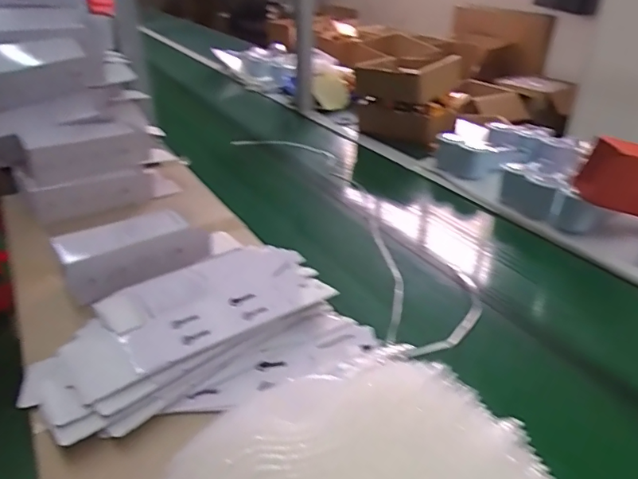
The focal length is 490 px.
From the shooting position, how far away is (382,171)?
1.06 metres

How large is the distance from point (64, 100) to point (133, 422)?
0.61 metres

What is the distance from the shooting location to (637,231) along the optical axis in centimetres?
73.1

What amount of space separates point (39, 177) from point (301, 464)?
2.120 feet

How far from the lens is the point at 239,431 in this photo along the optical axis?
13.16 inches

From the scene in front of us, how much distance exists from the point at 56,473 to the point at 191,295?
0.707 feet

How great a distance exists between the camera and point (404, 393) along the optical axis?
1.221 feet

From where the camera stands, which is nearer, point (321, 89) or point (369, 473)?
point (369, 473)

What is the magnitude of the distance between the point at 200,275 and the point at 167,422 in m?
0.18

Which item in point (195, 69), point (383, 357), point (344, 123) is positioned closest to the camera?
point (383, 357)

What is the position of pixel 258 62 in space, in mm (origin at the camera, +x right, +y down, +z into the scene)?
(-208, -613, 1705)

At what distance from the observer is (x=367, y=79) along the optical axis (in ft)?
3.76

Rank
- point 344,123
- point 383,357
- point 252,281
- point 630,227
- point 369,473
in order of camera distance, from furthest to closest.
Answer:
1. point 344,123
2. point 630,227
3. point 252,281
4. point 383,357
5. point 369,473

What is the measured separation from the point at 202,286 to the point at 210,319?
0.06m

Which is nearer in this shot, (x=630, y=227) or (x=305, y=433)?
(x=305, y=433)

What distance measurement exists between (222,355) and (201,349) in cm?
2.3

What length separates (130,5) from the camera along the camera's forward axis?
42.01 inches

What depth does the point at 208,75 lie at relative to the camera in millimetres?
1693

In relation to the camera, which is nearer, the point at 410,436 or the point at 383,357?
the point at 410,436

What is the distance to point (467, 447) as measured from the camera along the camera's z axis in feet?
1.10

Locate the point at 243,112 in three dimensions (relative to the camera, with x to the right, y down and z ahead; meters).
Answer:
(-0.212, -0.354, 1.372)

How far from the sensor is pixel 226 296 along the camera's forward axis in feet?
1.89

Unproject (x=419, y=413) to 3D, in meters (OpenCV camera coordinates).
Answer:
(0.073, 0.126, 0.356)
